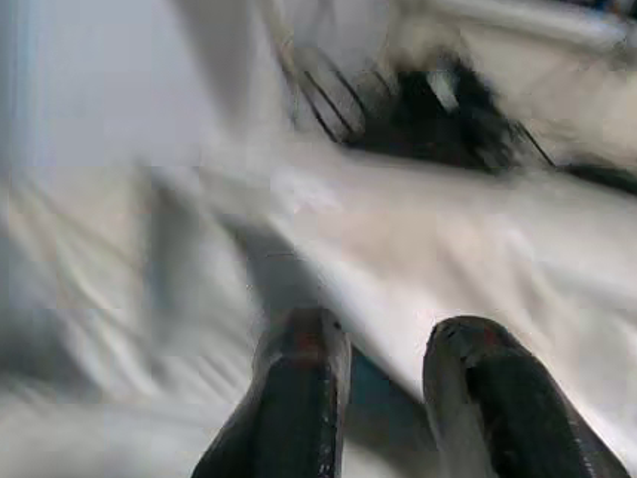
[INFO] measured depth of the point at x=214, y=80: 57.8 cm
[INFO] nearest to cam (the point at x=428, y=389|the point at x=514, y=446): the point at x=514, y=446
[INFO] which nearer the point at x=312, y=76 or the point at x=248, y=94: the point at x=248, y=94
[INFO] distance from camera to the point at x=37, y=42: 44.0 cm
